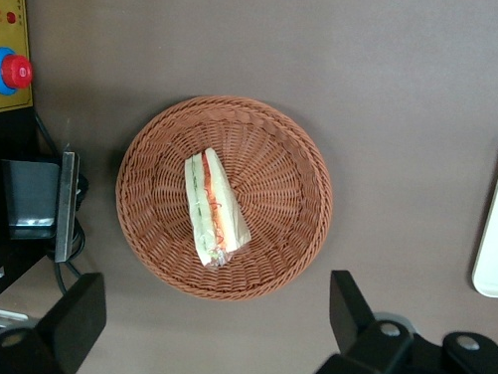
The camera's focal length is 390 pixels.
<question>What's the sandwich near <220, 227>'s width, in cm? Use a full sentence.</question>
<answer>The width of the sandwich near <220, 227> is 6.1 centimeters.</answer>
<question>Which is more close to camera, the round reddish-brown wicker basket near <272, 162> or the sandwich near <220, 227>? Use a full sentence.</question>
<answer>Of the round reddish-brown wicker basket near <272, 162> and the sandwich near <220, 227>, nearest the camera position is the sandwich.</answer>
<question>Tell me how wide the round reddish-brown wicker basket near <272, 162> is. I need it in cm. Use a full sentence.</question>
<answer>For the round reddish-brown wicker basket near <272, 162>, the width is 28.9 centimeters.</answer>
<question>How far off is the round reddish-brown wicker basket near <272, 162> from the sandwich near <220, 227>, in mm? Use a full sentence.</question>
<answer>The distance separating the sandwich near <220, 227> and the round reddish-brown wicker basket near <272, 162> is roughly 127 millimeters.</answer>
